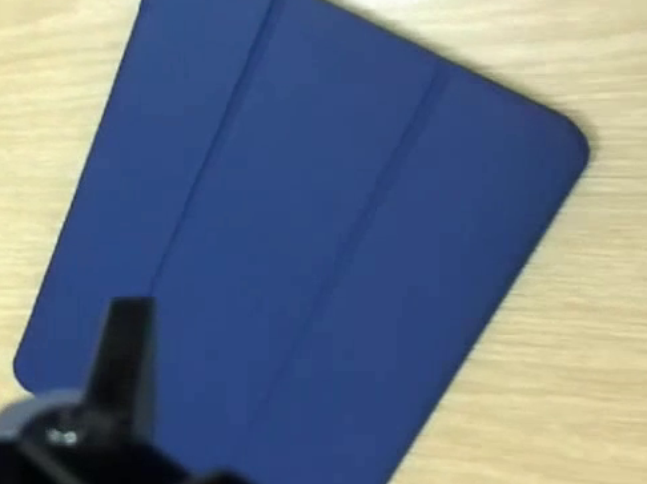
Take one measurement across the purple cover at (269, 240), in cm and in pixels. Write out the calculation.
Actual span ≈ 19.8 cm
Endpoints: (89, 152), (476, 341)
Apparent span = √((476 − 89)² + (341 − 152)²) = 431 px
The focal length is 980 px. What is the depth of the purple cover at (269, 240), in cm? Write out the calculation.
Distance = focal length × actual span / apparent span = 980 × 19.8 / 431 = 45.0 cm
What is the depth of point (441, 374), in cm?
45.0
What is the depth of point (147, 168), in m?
0.456
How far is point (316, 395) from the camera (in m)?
0.474
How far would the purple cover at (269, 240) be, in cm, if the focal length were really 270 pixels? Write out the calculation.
Distance = focal length × actual span / apparent span = 270 × 19.8 / 431 = 12.4 cm
